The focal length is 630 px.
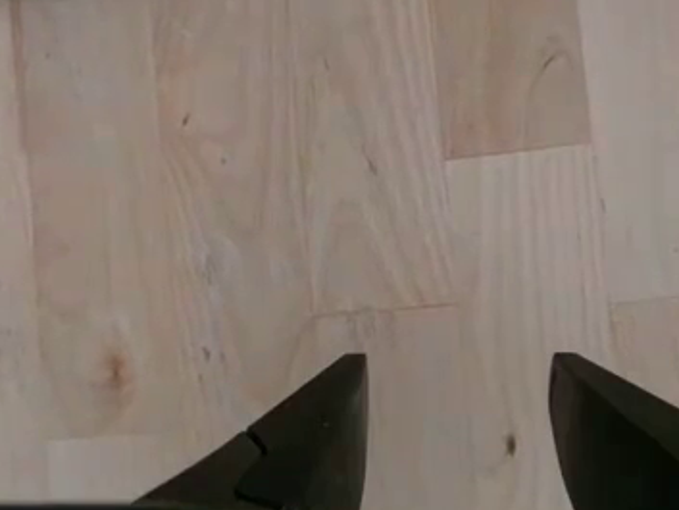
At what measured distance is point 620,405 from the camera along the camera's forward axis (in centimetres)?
7.8

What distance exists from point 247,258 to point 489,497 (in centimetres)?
10.9

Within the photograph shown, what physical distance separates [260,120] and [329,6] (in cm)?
4.5

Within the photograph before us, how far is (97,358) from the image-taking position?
0.21m

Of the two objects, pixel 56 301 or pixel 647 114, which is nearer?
pixel 647 114

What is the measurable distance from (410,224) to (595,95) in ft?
0.24

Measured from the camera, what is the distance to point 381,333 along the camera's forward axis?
19.9 centimetres

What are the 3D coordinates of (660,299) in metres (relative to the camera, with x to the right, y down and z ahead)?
(0.101, 0.014, 0.186)

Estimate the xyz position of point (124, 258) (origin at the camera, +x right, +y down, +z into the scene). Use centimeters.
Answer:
(-7.1, 0.1, 21.5)

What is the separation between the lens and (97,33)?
224 millimetres

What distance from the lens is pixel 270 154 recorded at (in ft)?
0.69

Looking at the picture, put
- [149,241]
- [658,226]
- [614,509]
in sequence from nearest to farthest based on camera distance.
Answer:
[614,509] < [658,226] < [149,241]

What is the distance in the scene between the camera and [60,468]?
0.21 meters

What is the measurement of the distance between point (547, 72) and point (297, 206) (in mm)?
92

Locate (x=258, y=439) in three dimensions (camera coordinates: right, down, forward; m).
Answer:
(-0.009, 0.022, 0.073)

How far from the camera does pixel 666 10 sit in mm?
193

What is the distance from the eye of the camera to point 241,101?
213mm

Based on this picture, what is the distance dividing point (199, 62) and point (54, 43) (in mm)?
53

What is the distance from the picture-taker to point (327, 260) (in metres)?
0.20

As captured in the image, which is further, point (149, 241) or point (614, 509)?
point (149, 241)

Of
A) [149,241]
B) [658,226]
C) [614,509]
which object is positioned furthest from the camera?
[149,241]

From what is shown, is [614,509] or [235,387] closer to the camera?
[614,509]

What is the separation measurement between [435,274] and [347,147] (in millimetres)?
51
